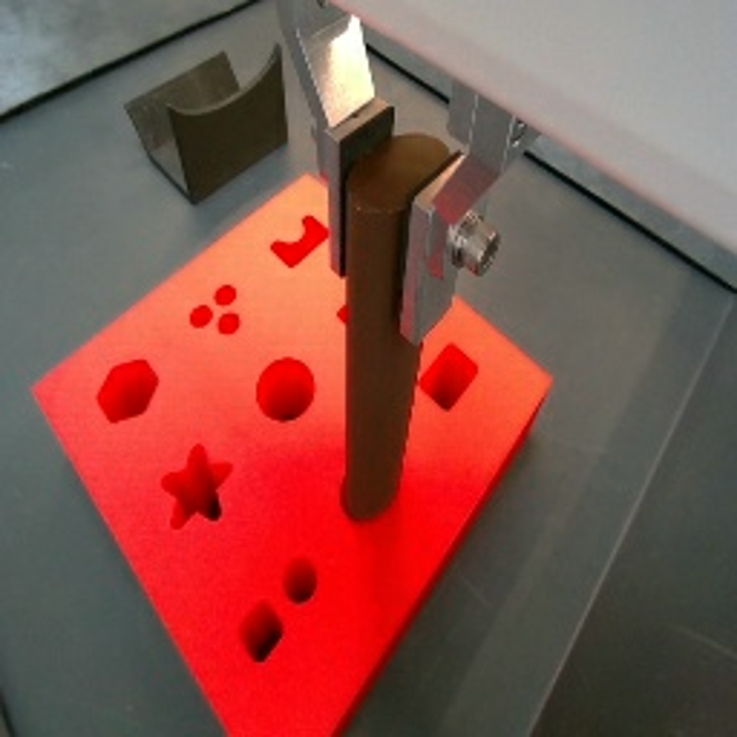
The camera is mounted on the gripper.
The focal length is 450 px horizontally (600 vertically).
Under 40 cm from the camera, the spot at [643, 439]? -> Yep
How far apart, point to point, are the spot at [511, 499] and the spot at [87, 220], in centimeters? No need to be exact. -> Estimated: 40 cm.
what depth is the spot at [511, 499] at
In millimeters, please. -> Its depth is about 296 mm.
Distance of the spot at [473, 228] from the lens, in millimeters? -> I'd estimate 107 mm.
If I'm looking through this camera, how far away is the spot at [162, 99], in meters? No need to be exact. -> Maybe 0.45 m.
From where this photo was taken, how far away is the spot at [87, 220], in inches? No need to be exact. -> Looks like 16 in.
